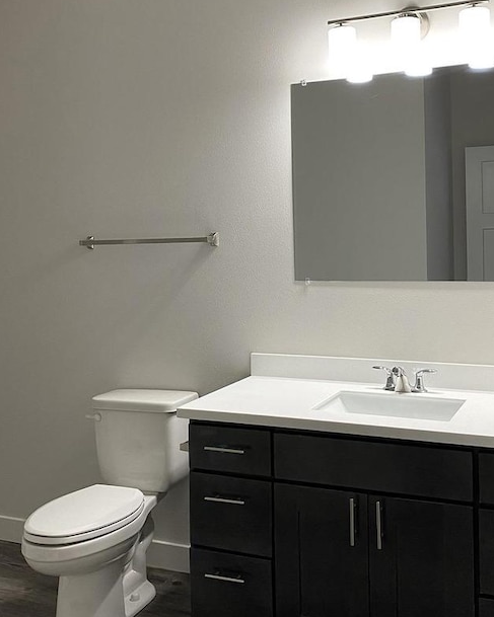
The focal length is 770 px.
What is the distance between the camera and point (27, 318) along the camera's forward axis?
136 inches

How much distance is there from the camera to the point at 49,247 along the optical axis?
3.37 m

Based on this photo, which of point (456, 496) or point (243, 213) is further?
point (243, 213)

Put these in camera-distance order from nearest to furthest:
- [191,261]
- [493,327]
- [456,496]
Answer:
[456,496], [493,327], [191,261]

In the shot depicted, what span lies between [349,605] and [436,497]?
0.43 metres

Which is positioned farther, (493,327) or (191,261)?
(191,261)

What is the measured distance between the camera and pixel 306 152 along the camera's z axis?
9.20 ft

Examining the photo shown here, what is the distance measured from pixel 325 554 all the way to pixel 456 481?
0.46 m

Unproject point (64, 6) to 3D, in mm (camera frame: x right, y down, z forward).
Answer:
(-768, -1272, 3235)

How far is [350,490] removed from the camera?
7.25 feet

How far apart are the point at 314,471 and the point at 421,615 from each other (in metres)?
0.49

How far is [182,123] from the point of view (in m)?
3.04

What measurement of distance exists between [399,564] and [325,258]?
1.13m

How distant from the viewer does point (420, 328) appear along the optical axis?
106 inches

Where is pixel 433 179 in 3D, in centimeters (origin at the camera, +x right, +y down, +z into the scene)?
(63, -44, 259)

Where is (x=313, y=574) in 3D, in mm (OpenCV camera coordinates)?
(198, 788, 2279)

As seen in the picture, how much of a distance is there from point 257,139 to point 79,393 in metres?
1.35

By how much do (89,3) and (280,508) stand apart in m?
2.19

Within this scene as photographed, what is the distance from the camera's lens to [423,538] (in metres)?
2.12

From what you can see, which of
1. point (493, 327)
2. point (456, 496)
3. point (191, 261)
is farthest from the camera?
point (191, 261)

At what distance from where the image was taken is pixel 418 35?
254 centimetres

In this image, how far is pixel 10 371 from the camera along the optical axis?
352 centimetres

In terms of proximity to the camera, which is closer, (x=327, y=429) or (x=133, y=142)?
(x=327, y=429)
